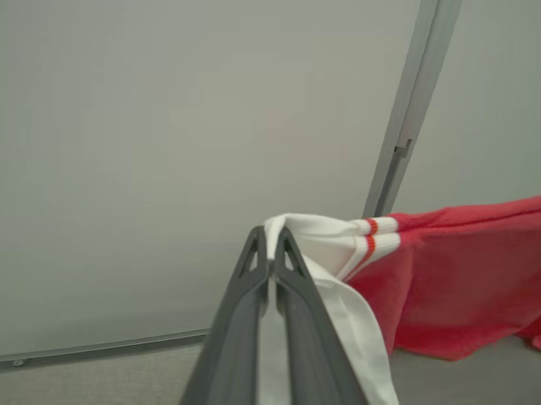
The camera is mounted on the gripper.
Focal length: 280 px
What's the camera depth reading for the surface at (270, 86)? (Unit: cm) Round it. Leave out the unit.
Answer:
32
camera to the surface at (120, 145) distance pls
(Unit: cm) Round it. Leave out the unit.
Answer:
31
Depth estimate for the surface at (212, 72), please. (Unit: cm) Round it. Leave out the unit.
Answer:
30
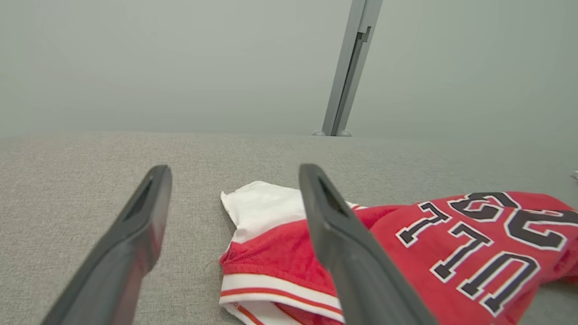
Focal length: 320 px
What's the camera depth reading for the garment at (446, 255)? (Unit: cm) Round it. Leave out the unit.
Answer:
25
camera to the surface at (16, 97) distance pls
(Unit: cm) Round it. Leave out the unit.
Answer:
63
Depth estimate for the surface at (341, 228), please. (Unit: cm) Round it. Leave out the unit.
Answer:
8
